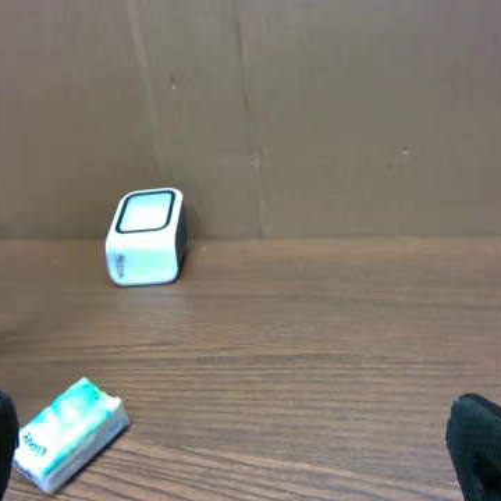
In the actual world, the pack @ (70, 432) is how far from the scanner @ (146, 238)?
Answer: Roughly 27.5 cm
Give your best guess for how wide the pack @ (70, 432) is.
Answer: Roughly 5.1 cm
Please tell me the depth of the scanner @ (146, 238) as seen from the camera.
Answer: Roughly 55.3 cm
